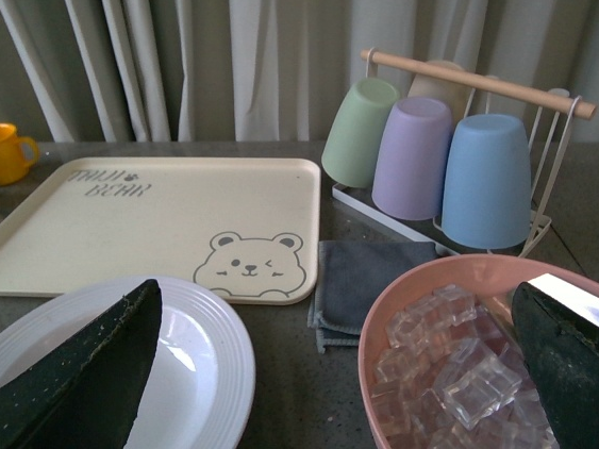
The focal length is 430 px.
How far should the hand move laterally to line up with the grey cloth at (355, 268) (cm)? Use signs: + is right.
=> +4.4
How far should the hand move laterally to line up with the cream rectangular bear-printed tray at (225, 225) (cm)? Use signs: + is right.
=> -10.1
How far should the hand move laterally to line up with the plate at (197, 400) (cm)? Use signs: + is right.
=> -8.6
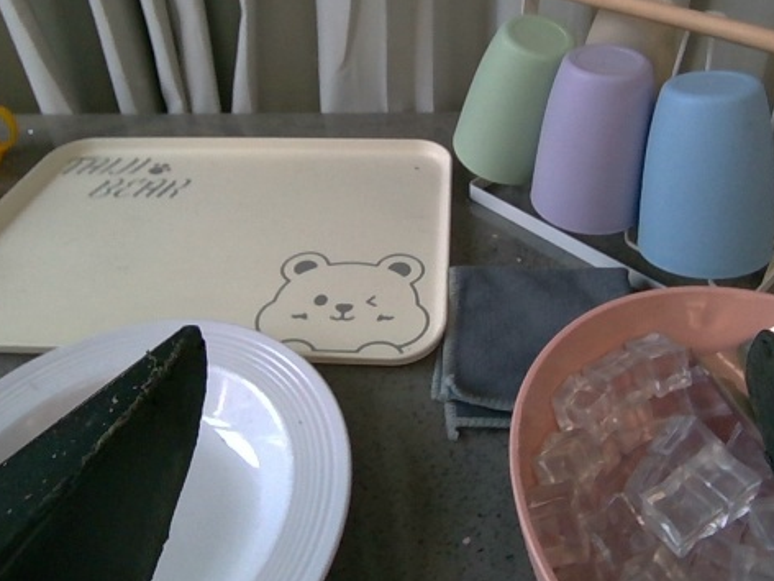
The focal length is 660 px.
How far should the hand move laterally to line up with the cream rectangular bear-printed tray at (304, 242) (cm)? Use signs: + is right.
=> -10.1
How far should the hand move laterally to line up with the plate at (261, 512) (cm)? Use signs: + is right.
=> -8.6
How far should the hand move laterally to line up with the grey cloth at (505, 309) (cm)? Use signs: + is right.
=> +4.4
